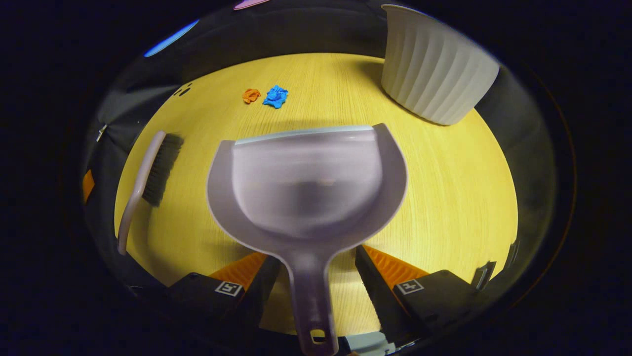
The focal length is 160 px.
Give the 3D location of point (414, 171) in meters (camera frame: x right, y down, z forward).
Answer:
(0.125, -0.015, 0.176)

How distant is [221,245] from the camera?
0.154 meters

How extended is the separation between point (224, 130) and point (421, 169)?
12.18 inches

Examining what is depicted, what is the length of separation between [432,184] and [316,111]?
20.5cm

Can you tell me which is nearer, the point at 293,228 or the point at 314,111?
the point at 293,228

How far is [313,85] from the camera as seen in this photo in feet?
0.830

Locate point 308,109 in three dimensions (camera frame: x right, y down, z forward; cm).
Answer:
(-1.3, -13.0, 22.6)

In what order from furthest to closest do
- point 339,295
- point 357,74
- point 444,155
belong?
point 357,74, point 444,155, point 339,295

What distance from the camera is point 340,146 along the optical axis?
0.177 metres

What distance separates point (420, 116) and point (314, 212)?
0.251 meters

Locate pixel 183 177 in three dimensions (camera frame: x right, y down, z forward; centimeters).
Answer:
(-22.0, -0.8, 19.3)

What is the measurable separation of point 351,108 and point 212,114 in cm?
26.8

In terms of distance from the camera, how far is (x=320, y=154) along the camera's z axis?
0.580ft

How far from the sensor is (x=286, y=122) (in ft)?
0.711

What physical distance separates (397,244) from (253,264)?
147 mm

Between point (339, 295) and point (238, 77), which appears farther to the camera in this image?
point (238, 77)

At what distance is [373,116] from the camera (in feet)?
0.700

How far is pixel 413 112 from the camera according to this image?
21.3 centimetres

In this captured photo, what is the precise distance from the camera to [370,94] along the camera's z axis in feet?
0.776

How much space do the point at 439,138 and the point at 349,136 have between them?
0.545ft

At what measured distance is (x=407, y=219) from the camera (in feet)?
0.507

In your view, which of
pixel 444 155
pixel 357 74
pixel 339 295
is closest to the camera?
pixel 339 295

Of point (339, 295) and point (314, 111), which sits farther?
point (314, 111)
